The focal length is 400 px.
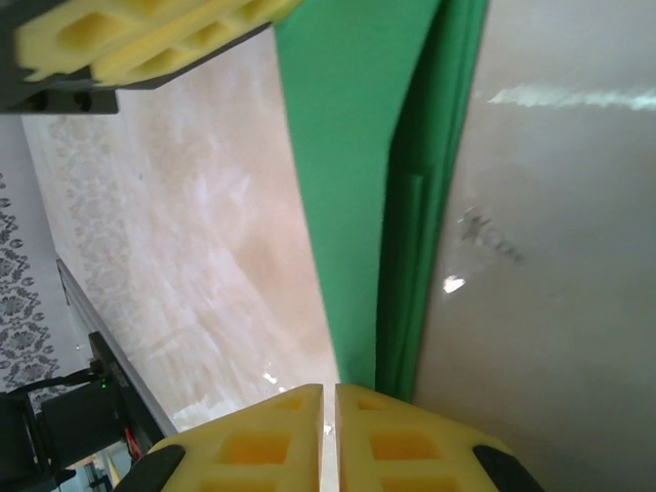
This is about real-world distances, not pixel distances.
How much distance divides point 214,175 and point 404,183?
0.081m

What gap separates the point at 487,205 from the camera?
66 mm

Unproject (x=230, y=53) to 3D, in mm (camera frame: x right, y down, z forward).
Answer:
(-27, -55, 111)

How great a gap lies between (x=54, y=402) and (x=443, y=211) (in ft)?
1.301

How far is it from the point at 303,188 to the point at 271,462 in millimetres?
60

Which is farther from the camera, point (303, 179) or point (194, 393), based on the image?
point (194, 393)

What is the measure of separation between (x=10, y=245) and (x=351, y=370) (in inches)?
24.24

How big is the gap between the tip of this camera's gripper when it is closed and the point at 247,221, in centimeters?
6.2

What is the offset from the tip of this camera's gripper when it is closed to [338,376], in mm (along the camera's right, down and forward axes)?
(2, -1, 17)

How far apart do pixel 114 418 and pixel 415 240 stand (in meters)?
0.392

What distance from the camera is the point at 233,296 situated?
0.149 m

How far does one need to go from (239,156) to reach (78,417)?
1.132ft

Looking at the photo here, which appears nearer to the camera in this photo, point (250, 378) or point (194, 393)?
point (250, 378)

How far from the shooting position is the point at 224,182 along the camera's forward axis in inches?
5.19

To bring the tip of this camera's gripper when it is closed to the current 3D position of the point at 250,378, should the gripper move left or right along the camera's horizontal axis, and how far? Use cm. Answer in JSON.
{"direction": "left", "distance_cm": 3.1}

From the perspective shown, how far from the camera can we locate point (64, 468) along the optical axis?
0.346 m

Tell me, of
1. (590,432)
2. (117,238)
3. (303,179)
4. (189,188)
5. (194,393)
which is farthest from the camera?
(117,238)

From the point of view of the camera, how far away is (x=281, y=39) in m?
0.090

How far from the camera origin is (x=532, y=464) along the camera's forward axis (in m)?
0.071

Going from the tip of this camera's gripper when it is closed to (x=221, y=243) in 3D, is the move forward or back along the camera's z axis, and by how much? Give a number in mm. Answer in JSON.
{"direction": "forward", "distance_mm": 51}

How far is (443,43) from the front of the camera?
0.210 ft

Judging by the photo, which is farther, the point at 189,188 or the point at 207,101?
the point at 189,188

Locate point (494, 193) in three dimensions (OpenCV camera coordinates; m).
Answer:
(0.027, -0.009, 0.064)

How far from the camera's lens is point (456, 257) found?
0.072 meters

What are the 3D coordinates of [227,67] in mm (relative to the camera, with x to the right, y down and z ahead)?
(-29, -52, 114)

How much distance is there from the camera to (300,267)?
0.111 meters

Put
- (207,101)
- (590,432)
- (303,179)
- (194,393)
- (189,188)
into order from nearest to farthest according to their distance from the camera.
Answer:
(590,432) < (303,179) < (207,101) < (189,188) < (194,393)
